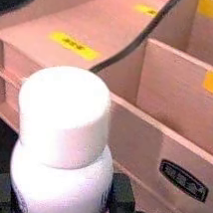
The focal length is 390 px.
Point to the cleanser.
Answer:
(62, 154)

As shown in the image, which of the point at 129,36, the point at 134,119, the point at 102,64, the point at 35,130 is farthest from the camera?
the point at 129,36

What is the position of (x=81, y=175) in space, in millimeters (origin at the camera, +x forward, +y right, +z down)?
(141, -9, 24)

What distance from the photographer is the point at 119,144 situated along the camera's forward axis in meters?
0.260

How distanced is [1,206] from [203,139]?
0.580 feet

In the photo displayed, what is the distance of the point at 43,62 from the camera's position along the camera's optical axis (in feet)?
0.941

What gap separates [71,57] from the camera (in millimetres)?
296

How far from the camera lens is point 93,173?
0.144 m

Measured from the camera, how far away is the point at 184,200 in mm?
238

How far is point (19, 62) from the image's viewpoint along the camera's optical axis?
1.028ft

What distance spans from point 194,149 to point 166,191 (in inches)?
1.54

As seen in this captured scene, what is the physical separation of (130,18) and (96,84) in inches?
9.38

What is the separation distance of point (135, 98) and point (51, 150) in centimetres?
18.7

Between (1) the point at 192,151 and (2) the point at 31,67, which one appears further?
(2) the point at 31,67

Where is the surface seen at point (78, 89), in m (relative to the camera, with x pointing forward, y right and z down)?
(0.135, -0.010, -0.006)

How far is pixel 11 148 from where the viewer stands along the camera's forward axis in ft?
1.079

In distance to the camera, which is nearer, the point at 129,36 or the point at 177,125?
the point at 177,125

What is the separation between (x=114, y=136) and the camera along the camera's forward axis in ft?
0.853
